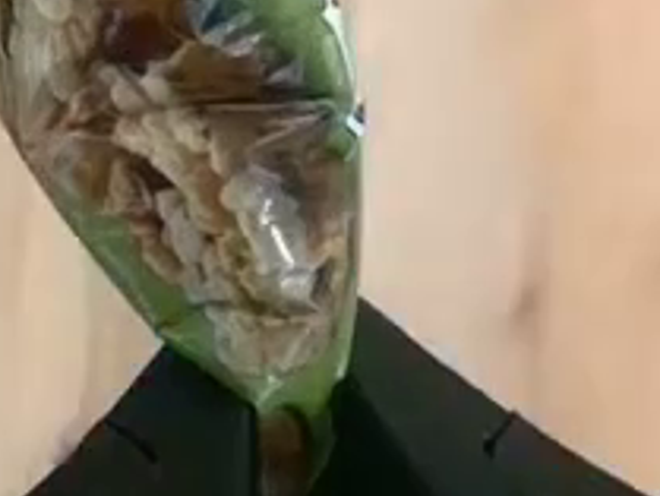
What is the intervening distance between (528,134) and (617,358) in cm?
6.0

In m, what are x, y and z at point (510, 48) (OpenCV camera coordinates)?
(0.047, -0.053, 0.276)

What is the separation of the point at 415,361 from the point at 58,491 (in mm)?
35

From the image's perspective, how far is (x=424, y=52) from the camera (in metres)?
0.276

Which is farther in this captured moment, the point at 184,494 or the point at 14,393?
the point at 14,393

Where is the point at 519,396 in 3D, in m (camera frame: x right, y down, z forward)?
(0.045, 0.036, 0.263)

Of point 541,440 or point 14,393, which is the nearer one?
point 541,440

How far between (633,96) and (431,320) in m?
0.078

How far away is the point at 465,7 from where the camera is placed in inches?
10.94

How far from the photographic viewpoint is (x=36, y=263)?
0.271 metres

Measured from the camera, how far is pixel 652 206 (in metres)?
0.268

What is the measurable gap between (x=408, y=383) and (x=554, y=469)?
0.016 metres

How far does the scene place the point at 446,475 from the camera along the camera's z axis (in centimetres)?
7.0

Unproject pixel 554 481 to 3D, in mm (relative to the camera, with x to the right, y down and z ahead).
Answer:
(14, 15, 69)

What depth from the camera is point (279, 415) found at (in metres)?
0.086

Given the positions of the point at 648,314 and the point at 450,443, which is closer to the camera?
the point at 450,443

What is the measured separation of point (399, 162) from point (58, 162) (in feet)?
0.633

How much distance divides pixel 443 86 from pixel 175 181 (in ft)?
0.659

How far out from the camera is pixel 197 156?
8.1 cm

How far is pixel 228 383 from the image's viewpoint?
0.082 metres

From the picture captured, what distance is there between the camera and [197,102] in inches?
3.16
